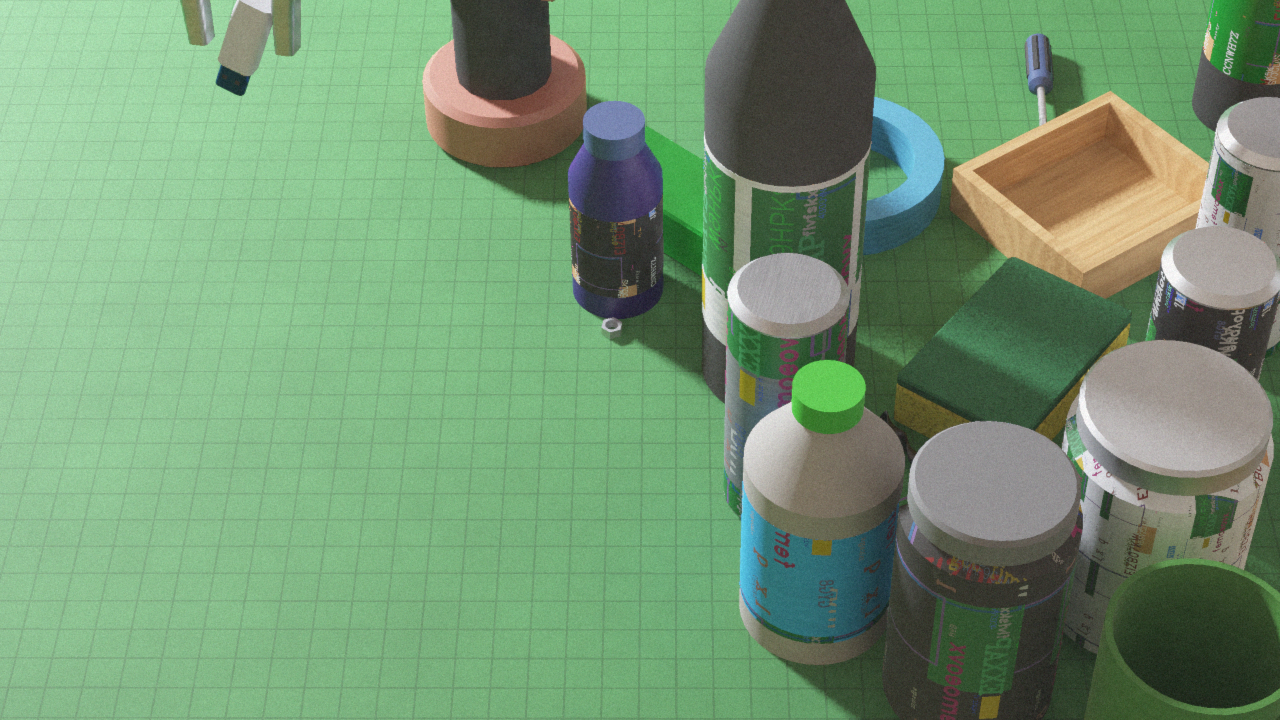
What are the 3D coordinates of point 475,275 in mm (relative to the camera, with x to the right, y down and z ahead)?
(-86, -44, 1224)

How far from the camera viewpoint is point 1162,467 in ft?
3.12

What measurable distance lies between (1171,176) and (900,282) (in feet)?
0.54

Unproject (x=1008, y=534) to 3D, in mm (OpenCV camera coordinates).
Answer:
(143, 68, 915)

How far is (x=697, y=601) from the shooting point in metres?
1.07

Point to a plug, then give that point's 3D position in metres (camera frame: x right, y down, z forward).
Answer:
[243, 44], at (-0.154, -0.122, 0.910)

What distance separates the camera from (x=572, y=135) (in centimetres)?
129.0

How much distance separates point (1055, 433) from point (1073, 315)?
0.06m

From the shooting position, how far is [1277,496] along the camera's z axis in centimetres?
111.0

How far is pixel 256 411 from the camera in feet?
3.79

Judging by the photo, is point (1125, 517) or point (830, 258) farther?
point (830, 258)

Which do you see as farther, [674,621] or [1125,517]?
[674,621]

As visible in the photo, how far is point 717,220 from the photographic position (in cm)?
107.9

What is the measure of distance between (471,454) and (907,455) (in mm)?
209

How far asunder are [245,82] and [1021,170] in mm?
494

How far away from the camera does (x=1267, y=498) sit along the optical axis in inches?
43.65

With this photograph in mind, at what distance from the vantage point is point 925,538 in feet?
3.07

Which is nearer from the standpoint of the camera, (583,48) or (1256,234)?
(1256,234)
